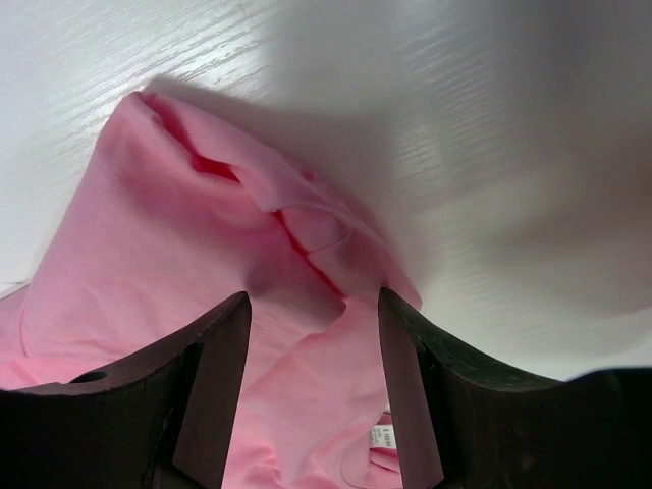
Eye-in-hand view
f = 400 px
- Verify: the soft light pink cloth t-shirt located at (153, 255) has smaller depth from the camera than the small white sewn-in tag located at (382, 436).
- Yes.
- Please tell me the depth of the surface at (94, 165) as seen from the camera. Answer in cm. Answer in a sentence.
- The surface at (94, 165) lies at roughly 14.1cm from the camera.
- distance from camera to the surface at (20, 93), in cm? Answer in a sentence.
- The z-distance from the camera to the surface at (20, 93) is 14.3cm.
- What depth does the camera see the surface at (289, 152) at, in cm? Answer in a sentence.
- The depth of the surface at (289, 152) is 15.3cm.
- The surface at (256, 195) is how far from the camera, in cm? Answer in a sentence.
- Along the camera's viewing axis, the surface at (256, 195) is 14.2cm out.
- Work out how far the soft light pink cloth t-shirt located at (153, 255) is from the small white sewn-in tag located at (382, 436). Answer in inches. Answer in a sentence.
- A straight line from the soft light pink cloth t-shirt located at (153, 255) to the small white sewn-in tag located at (382, 436) would be 7.1in long.
